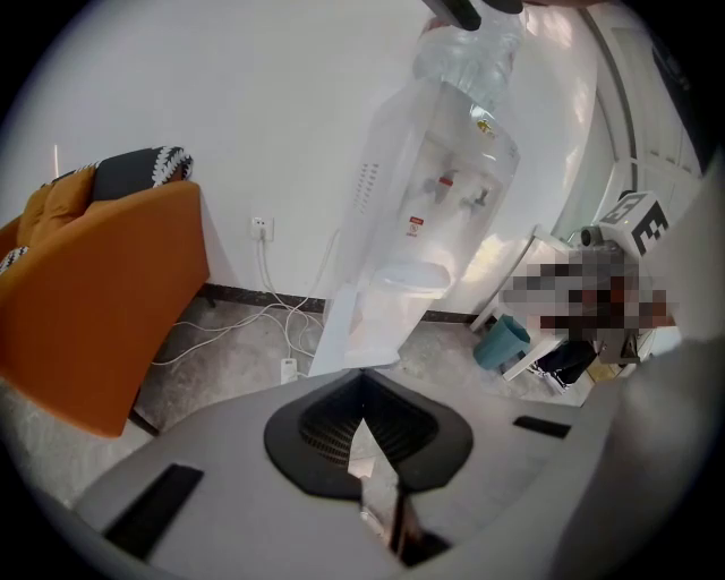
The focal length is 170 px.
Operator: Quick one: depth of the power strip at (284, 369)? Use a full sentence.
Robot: The power strip at (284, 369) appears at a camera distance of 533 mm.
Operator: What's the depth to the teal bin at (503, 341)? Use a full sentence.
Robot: By my estimate, the teal bin at (503, 341) is 727 mm from the camera.
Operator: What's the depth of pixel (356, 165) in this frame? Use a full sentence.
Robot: The estimated depth of pixel (356, 165) from the camera is 466 mm.
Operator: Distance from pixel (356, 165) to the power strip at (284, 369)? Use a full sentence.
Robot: The distance separating the power strip at (284, 369) and pixel (356, 165) is roughly 716 mm.
